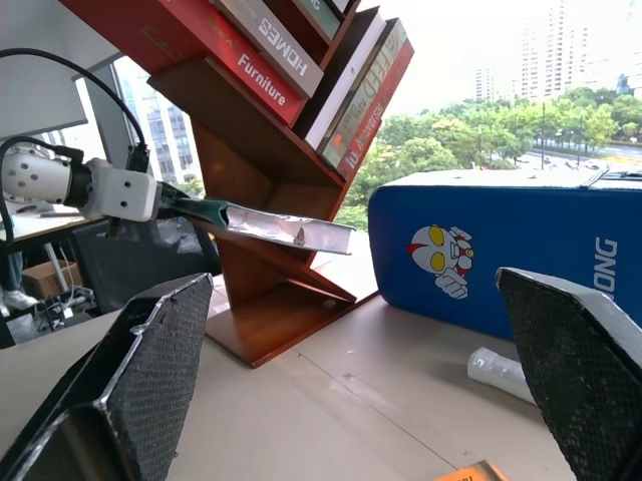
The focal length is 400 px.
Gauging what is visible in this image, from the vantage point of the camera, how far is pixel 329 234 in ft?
1.44

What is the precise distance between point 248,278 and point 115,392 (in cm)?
60.0

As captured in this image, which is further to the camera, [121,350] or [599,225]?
[599,225]

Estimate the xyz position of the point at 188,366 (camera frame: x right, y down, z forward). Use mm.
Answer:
(-28, 27, 84)

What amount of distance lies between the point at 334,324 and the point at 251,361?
0.418 feet

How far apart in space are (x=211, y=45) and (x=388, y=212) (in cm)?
28.9

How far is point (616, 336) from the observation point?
0.06 meters

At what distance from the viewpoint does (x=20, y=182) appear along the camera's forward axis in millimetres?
362

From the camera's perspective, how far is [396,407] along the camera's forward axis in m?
0.38

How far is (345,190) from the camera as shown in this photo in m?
0.55

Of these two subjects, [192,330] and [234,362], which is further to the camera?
[234,362]

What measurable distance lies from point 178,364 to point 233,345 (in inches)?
18.58

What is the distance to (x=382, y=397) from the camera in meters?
0.40

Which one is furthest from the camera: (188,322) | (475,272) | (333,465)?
(475,272)

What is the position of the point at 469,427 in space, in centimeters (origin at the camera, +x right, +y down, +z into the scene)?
(13.5, 16.4, 34.5)

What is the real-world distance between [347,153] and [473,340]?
28.4cm

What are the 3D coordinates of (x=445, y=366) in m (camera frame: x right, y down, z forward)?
(0.139, 0.135, 0.423)

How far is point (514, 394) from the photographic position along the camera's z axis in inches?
14.17

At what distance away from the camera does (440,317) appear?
1.638ft

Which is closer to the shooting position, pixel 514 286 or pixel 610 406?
pixel 610 406

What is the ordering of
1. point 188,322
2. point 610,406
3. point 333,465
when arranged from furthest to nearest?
1. point 333,465
2. point 188,322
3. point 610,406

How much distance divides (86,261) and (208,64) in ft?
2.88

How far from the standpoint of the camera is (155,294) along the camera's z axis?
80mm
